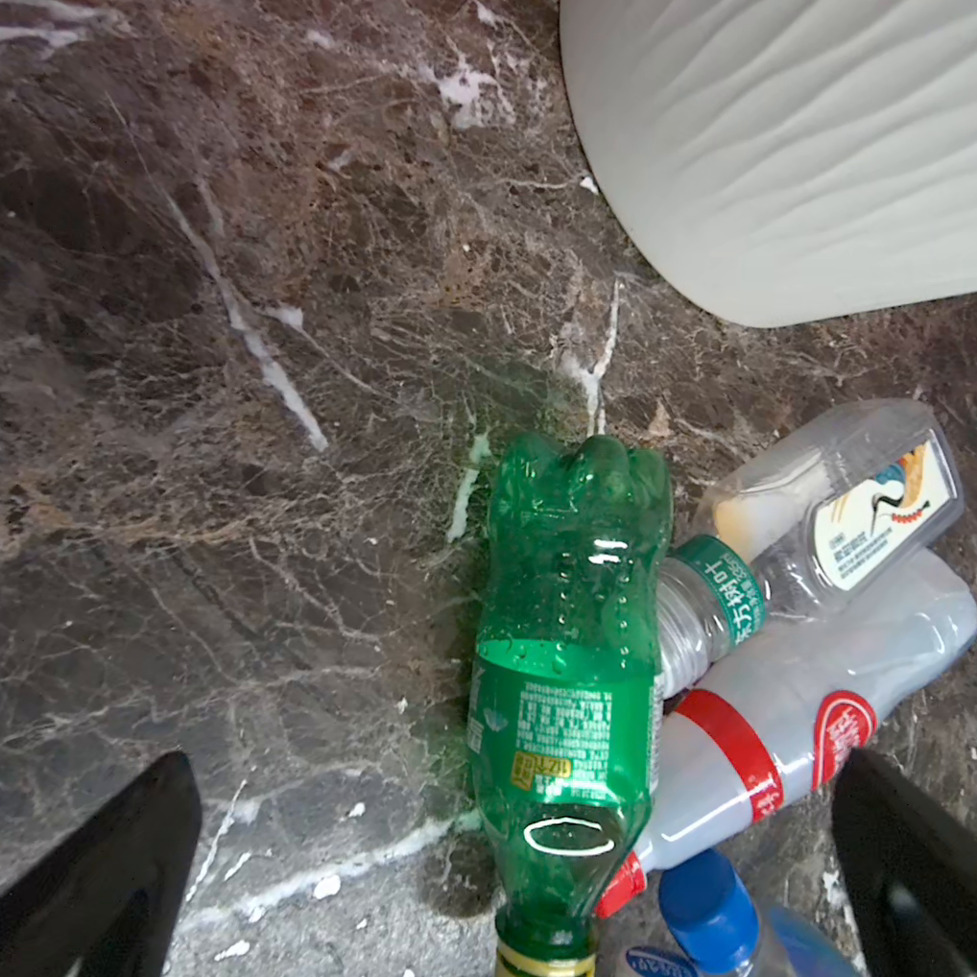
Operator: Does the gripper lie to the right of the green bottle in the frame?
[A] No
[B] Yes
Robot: A
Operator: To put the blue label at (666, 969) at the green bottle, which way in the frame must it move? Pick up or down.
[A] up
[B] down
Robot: A
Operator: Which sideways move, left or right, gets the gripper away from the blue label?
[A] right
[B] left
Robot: B
